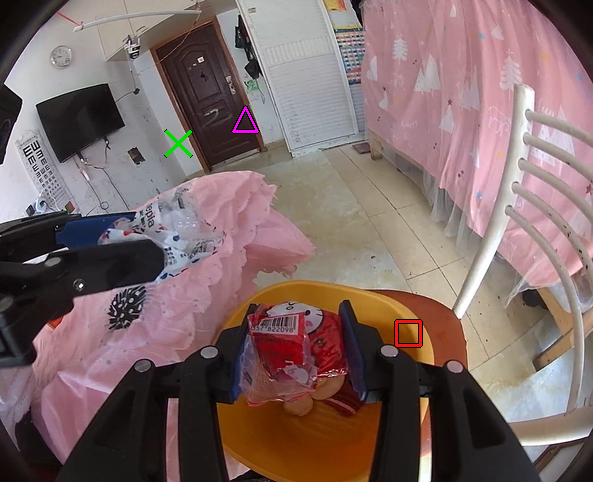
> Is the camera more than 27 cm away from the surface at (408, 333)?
No
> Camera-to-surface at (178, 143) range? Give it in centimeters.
246 cm
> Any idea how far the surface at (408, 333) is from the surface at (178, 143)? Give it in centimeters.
321 cm
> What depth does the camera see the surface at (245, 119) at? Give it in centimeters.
248 cm
